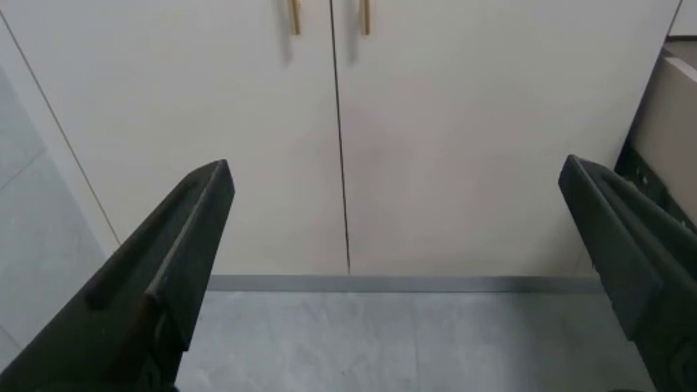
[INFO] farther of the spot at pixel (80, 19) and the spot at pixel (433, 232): The spot at pixel (433, 232)
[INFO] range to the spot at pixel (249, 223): 70.3cm
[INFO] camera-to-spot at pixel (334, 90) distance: 54.9cm
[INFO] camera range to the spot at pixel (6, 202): 56.2cm
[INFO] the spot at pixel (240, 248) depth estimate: 73.8cm
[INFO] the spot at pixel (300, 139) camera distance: 59.7cm
